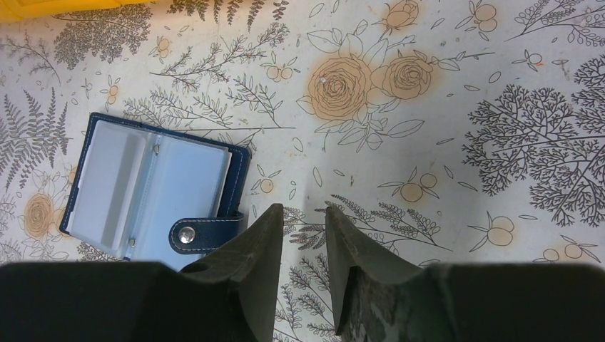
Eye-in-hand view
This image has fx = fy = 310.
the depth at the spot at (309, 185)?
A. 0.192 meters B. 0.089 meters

A.

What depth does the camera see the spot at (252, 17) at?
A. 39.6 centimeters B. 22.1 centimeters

B.

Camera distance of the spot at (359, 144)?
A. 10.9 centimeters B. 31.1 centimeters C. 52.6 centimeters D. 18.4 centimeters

D.

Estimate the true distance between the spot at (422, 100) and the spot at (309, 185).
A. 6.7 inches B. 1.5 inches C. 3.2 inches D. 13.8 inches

C.

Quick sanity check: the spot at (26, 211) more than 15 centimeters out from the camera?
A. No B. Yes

B.

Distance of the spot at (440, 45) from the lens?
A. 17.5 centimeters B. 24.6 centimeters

A.

